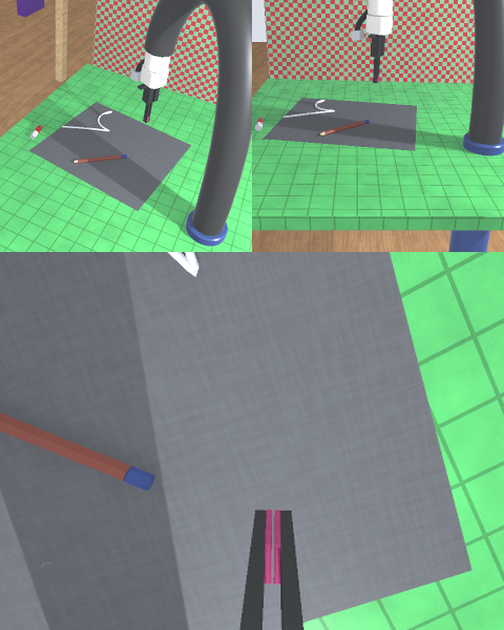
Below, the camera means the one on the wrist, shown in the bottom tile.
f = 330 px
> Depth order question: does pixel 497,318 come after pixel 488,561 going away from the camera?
no
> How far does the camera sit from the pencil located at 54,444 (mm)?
roughly 184 mm
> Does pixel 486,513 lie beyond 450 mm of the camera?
no
